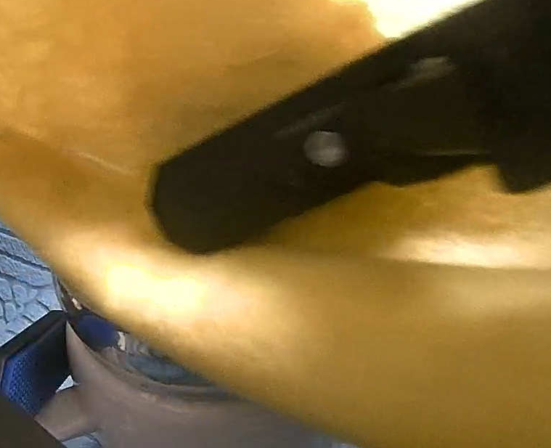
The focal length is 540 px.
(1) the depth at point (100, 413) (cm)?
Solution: about 11 cm
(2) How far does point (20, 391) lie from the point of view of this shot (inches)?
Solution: about 4 in
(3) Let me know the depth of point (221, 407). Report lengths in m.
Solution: about 0.10 m
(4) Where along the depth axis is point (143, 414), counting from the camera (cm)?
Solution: about 10 cm
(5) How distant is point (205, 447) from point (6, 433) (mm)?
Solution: about 43 mm
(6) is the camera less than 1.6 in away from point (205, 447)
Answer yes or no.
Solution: no
